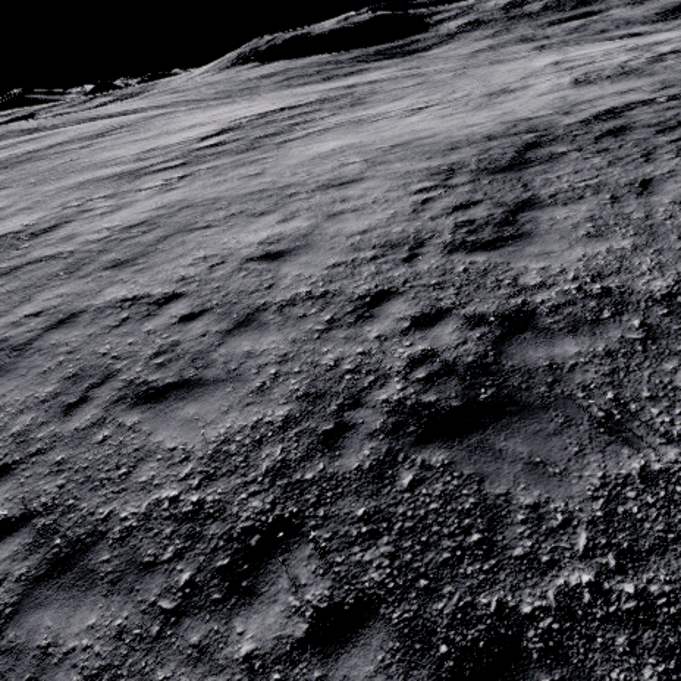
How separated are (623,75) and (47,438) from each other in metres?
22.8

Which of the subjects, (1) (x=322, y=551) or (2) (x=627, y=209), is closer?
(1) (x=322, y=551)

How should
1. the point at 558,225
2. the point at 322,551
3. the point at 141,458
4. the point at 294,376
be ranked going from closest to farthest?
the point at 322,551, the point at 141,458, the point at 294,376, the point at 558,225

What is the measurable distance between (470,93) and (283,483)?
75.0 feet

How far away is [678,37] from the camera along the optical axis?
27.8 metres

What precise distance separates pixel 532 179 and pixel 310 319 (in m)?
6.30

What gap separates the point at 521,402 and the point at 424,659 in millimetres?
2819

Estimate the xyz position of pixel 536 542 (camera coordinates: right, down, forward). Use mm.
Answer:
(1701, 1759, 3963)

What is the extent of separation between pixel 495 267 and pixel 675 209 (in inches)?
131

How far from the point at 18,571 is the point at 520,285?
23.3 ft

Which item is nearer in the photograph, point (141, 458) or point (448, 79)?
point (141, 458)

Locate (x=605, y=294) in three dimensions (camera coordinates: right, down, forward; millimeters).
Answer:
(3535, -598, 6329)

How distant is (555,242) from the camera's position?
306 inches

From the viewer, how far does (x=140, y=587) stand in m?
4.31

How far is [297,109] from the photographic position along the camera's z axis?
97.5ft

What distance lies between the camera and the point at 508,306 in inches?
258

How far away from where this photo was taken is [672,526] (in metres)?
3.85

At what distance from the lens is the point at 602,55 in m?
26.6

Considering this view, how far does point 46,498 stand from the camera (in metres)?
5.47

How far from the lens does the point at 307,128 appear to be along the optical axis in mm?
22324

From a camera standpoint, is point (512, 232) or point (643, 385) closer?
point (643, 385)

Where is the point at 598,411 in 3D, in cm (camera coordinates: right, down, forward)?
(271, 76, 490)

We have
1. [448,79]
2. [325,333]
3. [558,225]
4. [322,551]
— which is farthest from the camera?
[448,79]
